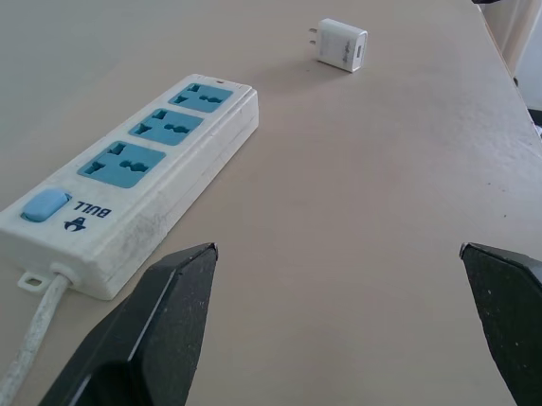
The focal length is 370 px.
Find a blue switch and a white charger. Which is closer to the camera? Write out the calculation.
Blue switch: pixel (51, 199), depth ≈ 16.5 cm
White charger: pixel (339, 43), depth ≈ 35.0 cm
Depths: 16.5 < 35.0
Answer: blue switch
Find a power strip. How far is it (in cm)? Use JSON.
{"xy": [89, 224], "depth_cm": 16.1}
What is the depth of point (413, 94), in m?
0.343
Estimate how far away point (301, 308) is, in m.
0.180
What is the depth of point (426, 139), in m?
0.293
